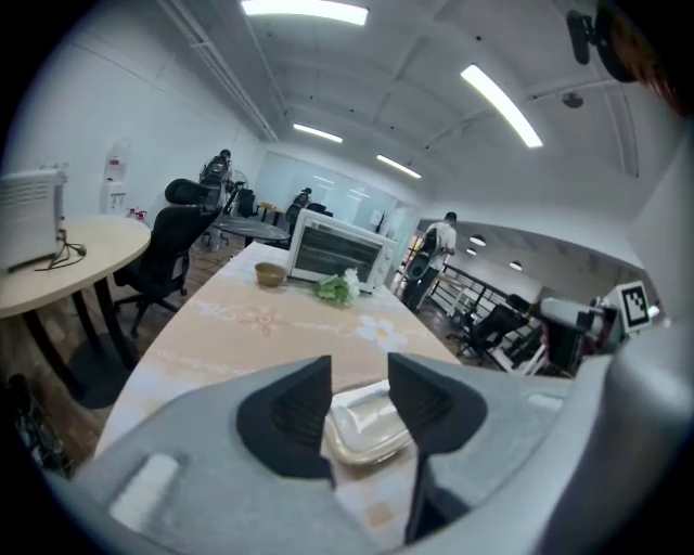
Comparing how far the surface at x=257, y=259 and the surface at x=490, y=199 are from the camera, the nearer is the surface at x=257, y=259.
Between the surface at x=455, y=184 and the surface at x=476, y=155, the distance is 4 feet.
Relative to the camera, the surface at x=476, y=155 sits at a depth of 9 feet.
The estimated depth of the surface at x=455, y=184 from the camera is 14 feet.
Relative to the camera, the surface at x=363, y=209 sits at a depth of 16 feet.
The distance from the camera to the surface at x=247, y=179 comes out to 13 feet.
